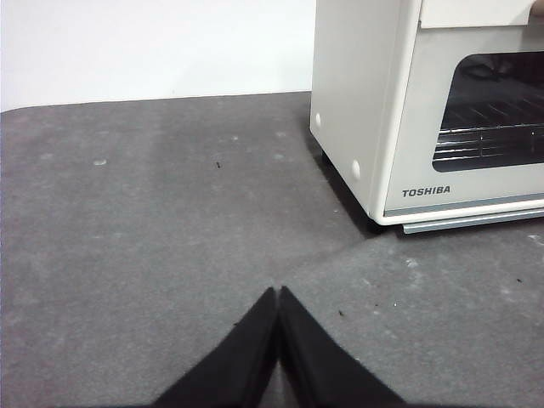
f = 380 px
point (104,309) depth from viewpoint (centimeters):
28
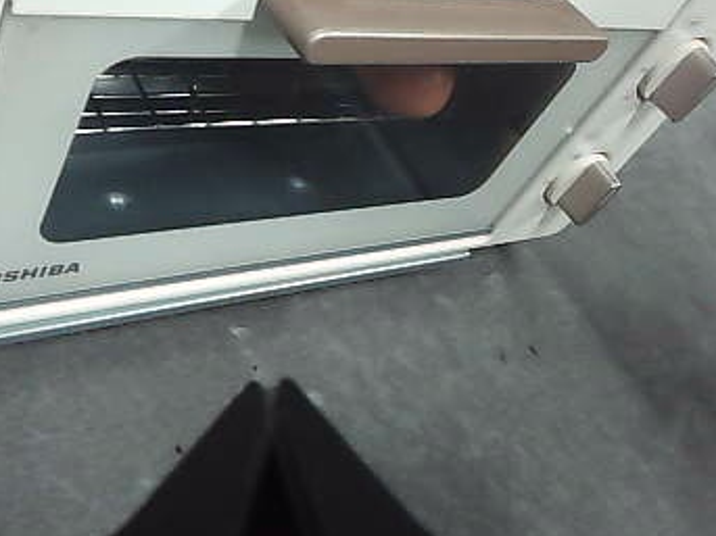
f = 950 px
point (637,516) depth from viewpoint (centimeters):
48
